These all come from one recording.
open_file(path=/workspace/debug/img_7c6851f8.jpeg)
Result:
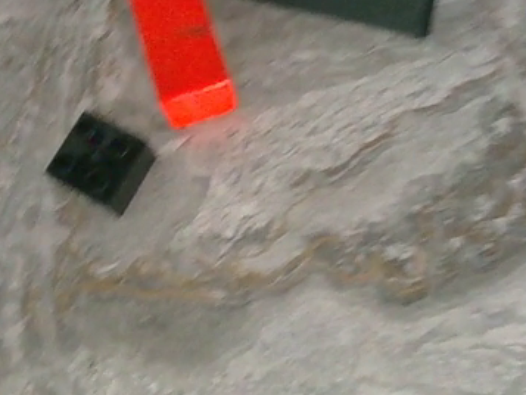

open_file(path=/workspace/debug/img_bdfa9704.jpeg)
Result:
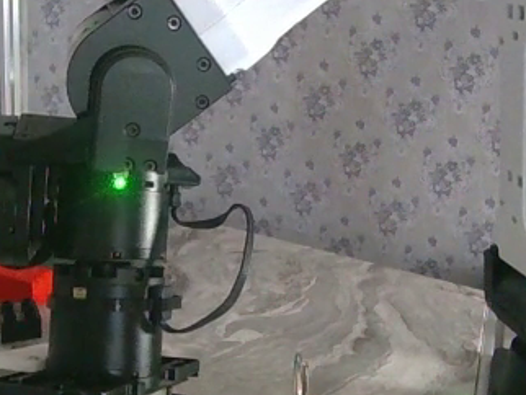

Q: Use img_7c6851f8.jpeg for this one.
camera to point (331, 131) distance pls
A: approx. 24.9 centimetres
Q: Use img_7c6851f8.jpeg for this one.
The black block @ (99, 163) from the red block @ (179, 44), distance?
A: approx. 5.7 centimetres
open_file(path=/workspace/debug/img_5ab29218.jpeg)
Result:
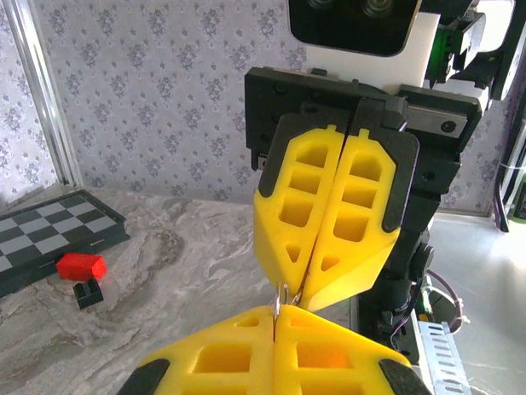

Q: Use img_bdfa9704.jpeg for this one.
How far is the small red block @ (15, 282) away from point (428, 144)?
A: approx. 49.0 centimetres
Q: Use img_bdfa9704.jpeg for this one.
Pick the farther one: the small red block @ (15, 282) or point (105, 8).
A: the small red block @ (15, 282)
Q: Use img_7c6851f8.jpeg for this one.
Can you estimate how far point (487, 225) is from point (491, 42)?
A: approx. 8.4 centimetres
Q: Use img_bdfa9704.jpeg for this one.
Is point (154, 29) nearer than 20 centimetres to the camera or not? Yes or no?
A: no
